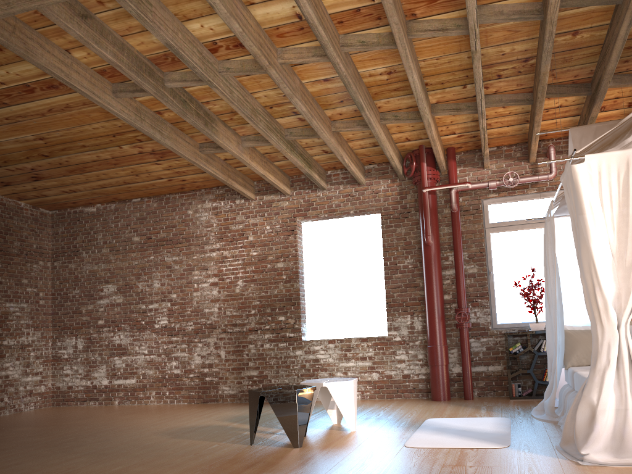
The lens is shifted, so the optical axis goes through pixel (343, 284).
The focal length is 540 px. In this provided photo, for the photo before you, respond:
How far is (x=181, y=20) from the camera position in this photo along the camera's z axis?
176 inches

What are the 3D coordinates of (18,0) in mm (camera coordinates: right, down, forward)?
(-2033, -1765, 3394)

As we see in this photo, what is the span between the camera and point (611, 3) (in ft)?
14.1

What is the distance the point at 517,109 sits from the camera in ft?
20.8

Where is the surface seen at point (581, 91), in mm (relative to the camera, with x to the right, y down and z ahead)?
(2523, -2049, 5777)

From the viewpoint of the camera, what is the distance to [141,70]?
4879 millimetres

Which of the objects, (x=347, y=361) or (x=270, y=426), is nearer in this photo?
(x=270, y=426)

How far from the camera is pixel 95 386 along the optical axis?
353 inches

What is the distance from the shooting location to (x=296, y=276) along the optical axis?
320 inches

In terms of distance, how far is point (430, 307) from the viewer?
285 inches

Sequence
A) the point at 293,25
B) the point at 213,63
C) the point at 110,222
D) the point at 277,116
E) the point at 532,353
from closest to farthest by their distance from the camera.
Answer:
the point at 293,25
the point at 213,63
the point at 277,116
the point at 532,353
the point at 110,222

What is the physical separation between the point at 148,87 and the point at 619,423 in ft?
15.5

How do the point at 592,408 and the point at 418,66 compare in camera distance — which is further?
the point at 418,66

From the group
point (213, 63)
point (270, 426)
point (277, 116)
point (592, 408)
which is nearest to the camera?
point (592, 408)

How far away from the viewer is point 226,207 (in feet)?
28.1

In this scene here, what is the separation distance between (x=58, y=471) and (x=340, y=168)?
537cm

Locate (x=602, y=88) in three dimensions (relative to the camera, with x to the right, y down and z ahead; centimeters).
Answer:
(253, -192, 534)

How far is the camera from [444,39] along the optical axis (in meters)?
4.87

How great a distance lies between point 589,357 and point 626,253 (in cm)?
203

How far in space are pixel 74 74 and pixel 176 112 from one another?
37.8 inches

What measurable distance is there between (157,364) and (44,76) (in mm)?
4781

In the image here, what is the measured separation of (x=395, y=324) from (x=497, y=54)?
3.79 metres

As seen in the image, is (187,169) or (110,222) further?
(110,222)
